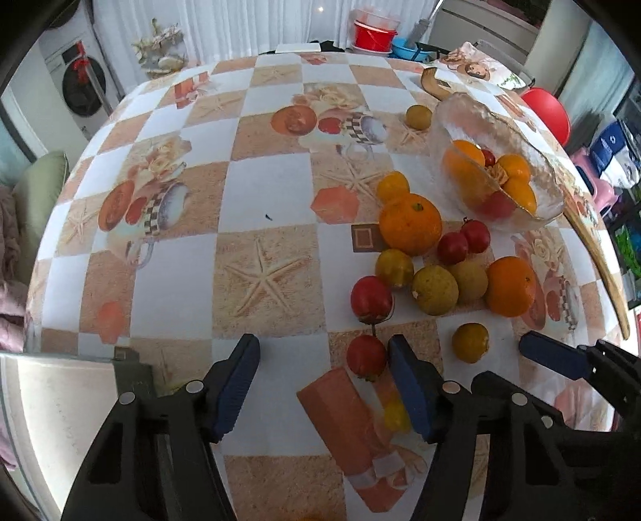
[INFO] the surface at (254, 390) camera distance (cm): 11.3
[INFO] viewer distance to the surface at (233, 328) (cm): 12.5
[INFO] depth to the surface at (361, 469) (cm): 9.9
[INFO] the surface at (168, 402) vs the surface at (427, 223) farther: surface at (427, 223)
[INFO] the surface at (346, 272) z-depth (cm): 13.9
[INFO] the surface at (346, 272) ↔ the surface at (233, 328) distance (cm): 6.9
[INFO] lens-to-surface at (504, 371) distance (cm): 11.9
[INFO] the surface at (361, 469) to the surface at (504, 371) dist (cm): 10.7
